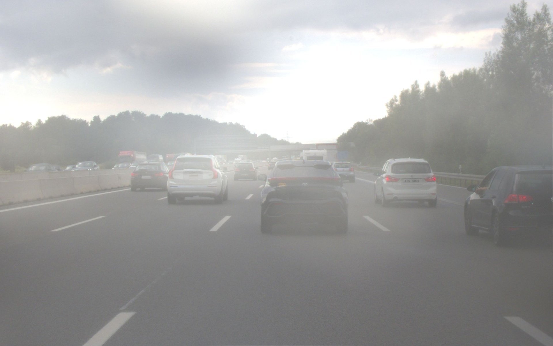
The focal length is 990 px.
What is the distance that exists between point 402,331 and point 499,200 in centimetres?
801

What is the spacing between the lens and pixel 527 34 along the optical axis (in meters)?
53.0

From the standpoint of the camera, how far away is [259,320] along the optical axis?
9.12 m

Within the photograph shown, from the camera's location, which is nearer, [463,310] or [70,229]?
[463,310]

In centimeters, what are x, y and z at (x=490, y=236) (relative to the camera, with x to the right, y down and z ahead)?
(355, 108, 1618)

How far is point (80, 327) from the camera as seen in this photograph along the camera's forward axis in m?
8.77

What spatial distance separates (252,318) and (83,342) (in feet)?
6.27

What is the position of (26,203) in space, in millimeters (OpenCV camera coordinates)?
(-8084, 1109, 32182)

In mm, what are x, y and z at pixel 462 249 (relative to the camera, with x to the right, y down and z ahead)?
(3154, 1337, 16571)

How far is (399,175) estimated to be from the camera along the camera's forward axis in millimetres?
31180

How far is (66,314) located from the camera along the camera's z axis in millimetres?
9496

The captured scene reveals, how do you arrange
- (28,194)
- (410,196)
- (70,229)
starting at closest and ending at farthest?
(70,229) → (410,196) → (28,194)

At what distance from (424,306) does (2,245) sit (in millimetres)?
9542

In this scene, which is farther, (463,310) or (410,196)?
(410,196)

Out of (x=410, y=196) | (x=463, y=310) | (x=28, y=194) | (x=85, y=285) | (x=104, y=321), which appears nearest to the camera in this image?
(x=104, y=321)

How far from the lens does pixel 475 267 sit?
13.8m

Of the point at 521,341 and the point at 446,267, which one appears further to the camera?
the point at 446,267

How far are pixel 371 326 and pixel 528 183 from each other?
7940 mm

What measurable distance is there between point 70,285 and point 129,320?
272 centimetres

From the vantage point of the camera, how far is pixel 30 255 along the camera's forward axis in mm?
15433

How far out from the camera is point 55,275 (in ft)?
42.7

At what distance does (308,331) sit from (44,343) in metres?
2.23

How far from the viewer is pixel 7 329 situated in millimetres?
8823
